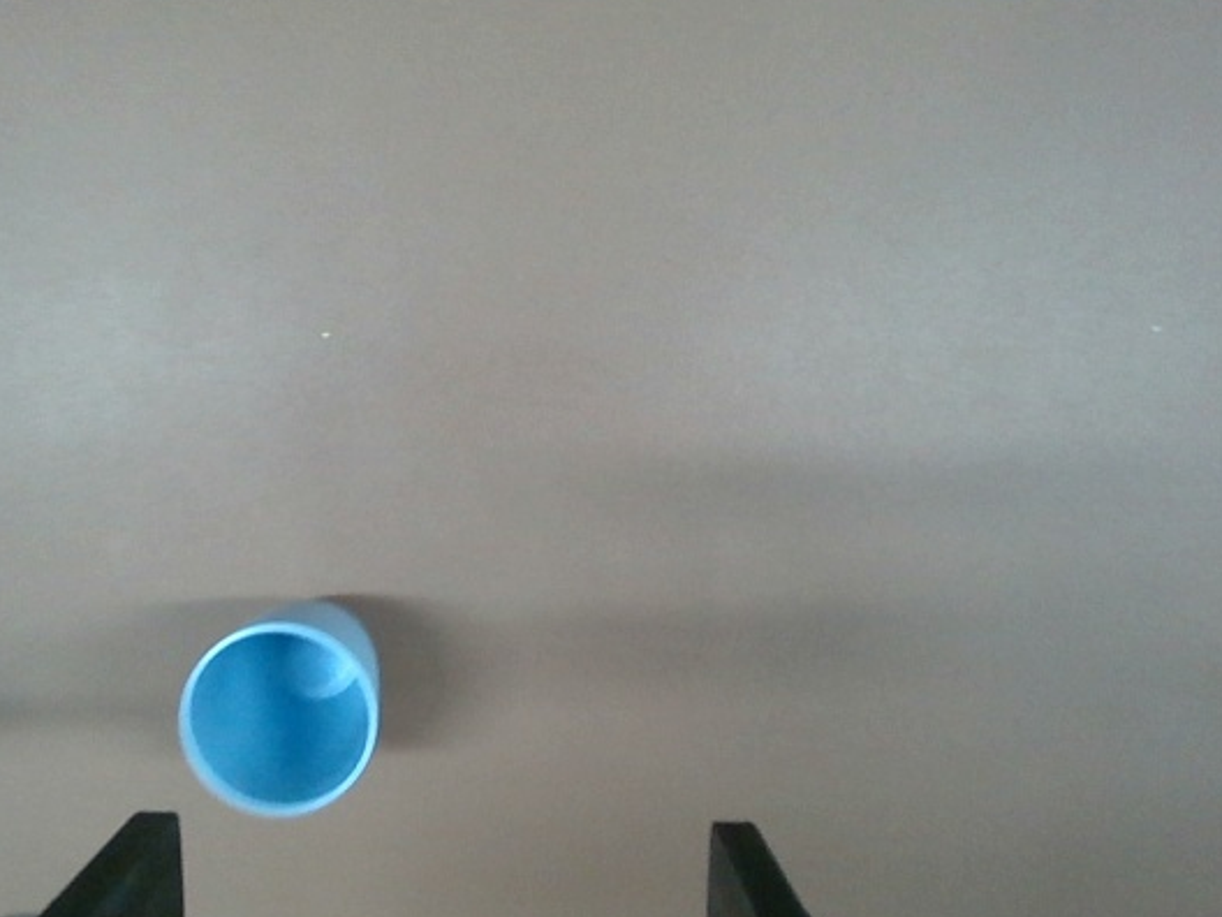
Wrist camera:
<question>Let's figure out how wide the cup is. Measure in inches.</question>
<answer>3.3</answer>
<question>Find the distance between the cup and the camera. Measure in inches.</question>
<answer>17.3</answer>
